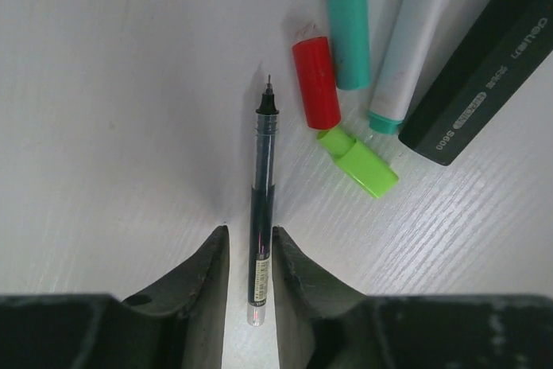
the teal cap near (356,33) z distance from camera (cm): 11.2
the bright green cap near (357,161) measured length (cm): 3.5
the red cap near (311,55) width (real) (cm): 1.2
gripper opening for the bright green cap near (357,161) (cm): 1.2
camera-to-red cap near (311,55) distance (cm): 11.5
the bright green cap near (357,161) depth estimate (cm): 13.0
